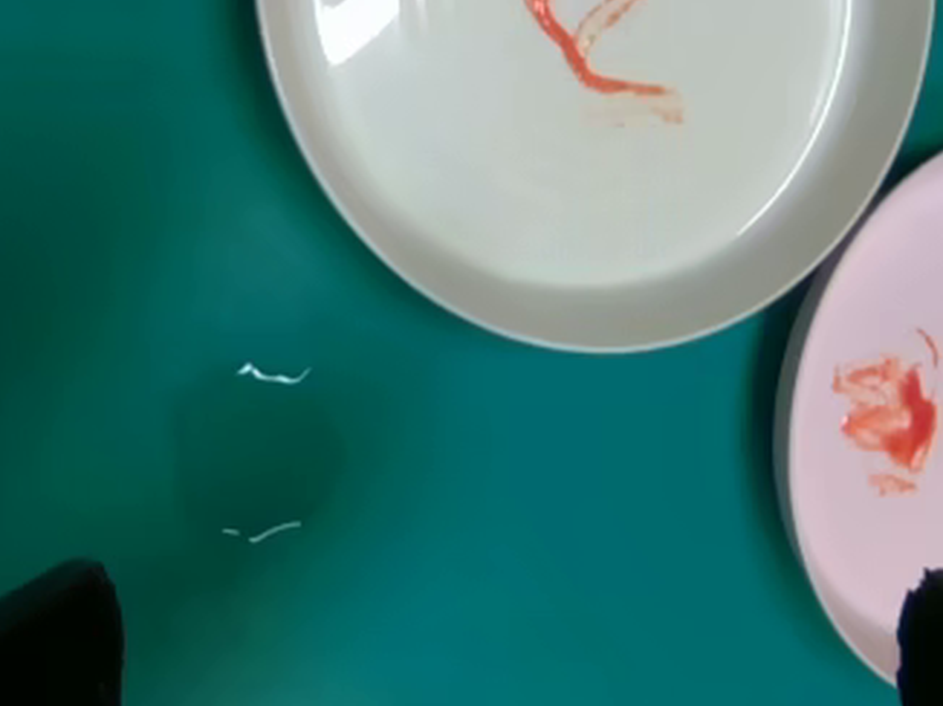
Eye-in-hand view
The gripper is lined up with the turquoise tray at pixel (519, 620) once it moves 0.3 cm to the right and 13.1 cm down.
